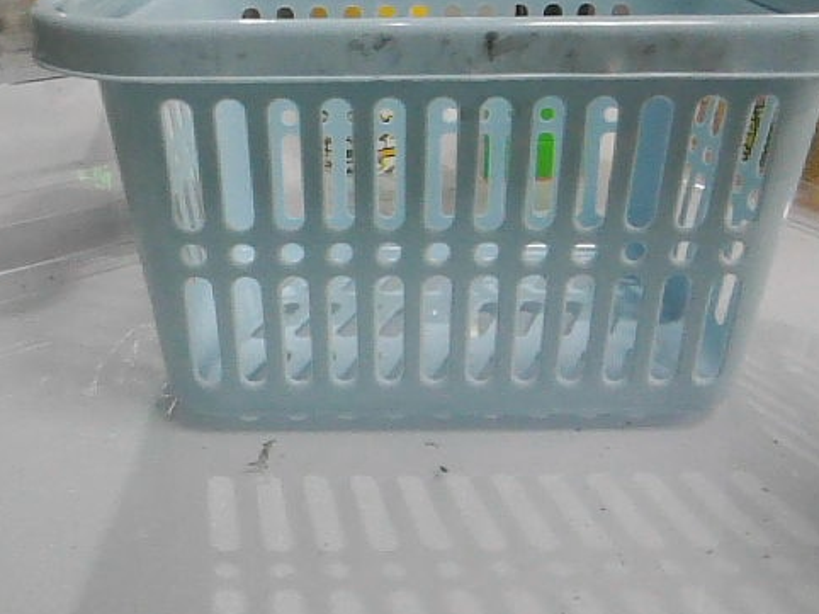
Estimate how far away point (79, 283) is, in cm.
49.6
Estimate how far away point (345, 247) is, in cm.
32.5
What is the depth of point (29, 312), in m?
0.466
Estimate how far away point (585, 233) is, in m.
0.321
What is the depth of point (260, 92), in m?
0.295
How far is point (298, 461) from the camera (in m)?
0.352
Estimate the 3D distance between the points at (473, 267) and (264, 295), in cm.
8.4
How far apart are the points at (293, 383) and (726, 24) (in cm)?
21.6
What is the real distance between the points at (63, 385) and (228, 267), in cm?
13.3
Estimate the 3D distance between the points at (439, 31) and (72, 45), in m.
0.121
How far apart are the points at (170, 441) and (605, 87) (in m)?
0.233
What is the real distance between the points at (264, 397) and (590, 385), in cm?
13.9
